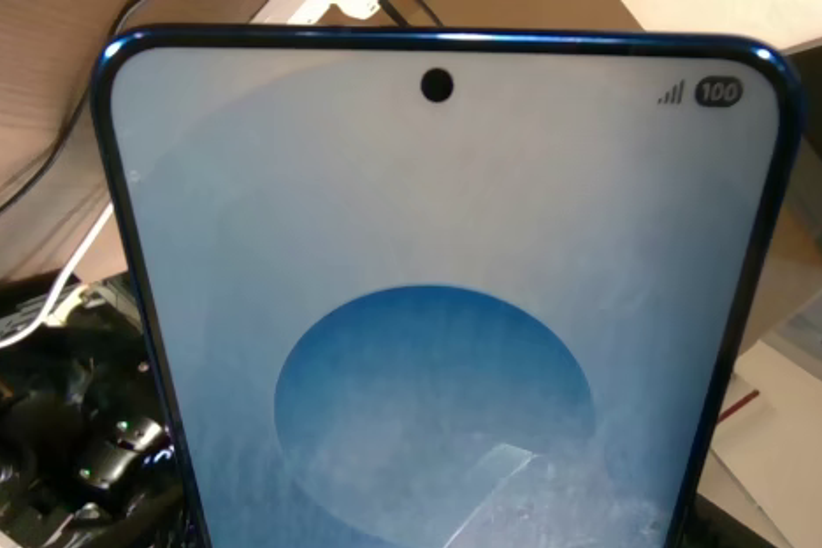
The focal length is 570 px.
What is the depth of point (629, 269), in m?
0.069
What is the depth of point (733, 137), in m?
0.062
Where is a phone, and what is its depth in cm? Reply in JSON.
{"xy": [445, 216], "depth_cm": 6.7}
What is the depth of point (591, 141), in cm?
6.3
